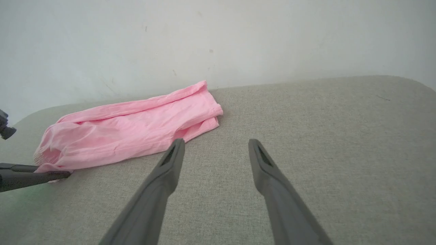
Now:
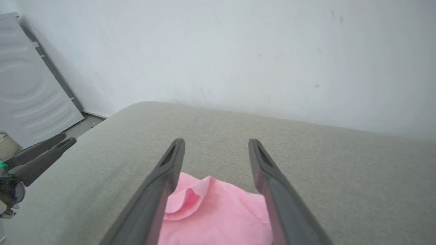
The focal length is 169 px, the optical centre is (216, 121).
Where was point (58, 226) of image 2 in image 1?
out of view
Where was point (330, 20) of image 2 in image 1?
out of view
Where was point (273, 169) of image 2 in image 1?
on the gripper
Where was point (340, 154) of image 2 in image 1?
[225, 110]
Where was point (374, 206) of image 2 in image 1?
[248, 147]
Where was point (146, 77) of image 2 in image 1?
[35, 82]
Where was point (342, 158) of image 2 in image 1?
[227, 113]
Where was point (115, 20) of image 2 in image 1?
out of view
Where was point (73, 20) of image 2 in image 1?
out of view
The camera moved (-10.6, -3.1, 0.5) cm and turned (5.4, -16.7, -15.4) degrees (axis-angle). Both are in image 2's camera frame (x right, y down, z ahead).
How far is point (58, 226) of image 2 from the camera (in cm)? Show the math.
Match in image 1: out of view, so can't triangulate
Estimated depth: about 26.8 cm
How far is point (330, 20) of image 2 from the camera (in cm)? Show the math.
Match in image 1: out of view, so can't triangulate
Estimated depth: about 34.7 cm
